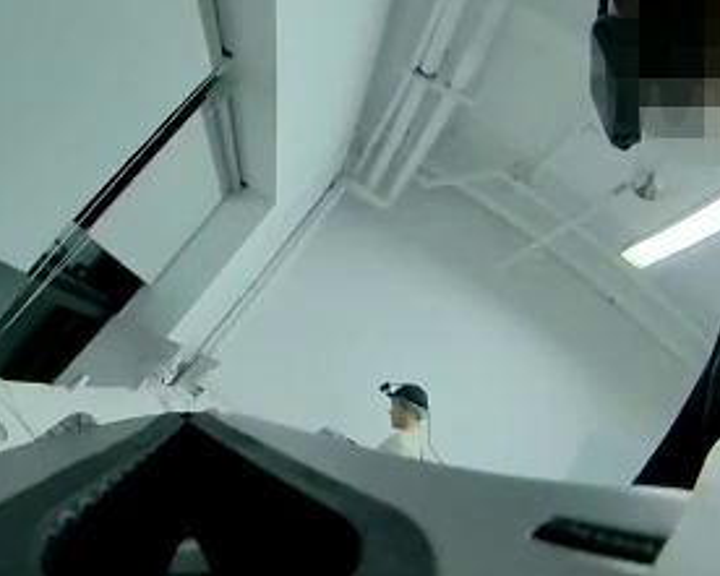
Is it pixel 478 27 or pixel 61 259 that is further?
pixel 478 27

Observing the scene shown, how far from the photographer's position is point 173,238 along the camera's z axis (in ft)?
4.802

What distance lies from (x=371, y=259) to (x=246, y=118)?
211.7cm

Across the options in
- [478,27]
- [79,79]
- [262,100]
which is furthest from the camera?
[478,27]

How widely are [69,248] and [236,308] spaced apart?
1.903 meters

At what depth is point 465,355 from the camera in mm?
3290

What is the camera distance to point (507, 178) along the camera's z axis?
10.520ft

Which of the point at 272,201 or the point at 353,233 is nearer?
the point at 272,201

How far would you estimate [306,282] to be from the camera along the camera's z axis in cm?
309.6

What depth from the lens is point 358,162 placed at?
9.607 ft

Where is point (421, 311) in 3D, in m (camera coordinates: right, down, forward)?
(0.470, 0.180, 3.268)

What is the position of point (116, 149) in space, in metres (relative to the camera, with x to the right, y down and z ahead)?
(-0.532, -0.314, 0.737)

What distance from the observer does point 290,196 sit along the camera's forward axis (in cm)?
199.2

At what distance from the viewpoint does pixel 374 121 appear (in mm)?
2613

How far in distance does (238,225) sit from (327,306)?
1.496 meters

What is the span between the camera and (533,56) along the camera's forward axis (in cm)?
236.0

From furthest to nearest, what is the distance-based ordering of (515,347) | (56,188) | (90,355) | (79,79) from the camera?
(515,347), (90,355), (56,188), (79,79)

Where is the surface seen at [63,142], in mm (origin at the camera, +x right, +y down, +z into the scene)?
(-543, -278, 568)

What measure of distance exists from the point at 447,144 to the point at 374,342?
5.695 feet

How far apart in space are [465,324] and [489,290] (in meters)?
0.351

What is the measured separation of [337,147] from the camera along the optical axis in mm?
2391

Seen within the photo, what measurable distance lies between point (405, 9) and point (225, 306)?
2.043m
